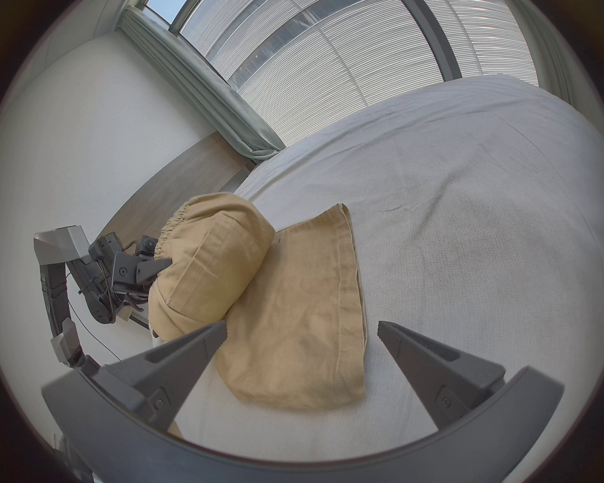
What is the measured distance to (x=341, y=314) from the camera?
6.13 inches

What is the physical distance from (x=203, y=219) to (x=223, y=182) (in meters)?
1.13

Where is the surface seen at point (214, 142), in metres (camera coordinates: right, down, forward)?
(-0.697, -0.794, 1.088)

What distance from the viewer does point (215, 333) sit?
0.246ft

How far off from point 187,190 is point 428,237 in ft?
4.02

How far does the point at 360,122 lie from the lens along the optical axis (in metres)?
0.56

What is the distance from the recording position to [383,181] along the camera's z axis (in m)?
0.24

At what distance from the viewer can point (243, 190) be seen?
94.5 centimetres

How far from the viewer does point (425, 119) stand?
29.4cm

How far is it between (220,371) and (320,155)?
622 mm

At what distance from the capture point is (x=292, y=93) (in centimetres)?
90.9

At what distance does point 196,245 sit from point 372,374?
0.21m

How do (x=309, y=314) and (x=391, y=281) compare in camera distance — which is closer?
(x=391, y=281)

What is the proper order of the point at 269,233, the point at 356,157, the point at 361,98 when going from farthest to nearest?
the point at 361,98
the point at 356,157
the point at 269,233

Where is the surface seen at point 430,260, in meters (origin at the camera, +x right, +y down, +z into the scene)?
(0.124, 0.018, 0.131)

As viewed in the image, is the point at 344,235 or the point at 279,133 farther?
the point at 279,133

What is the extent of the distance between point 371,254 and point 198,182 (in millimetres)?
1208

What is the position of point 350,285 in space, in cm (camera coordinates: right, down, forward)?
(5.3, 4.7, 16.9)

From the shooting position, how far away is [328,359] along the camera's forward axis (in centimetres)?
13.3

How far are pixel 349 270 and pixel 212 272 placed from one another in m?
0.15

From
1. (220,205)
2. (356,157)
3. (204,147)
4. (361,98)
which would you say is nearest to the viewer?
(220,205)

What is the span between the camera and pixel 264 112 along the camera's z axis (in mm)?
1057

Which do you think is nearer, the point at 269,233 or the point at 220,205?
the point at 220,205
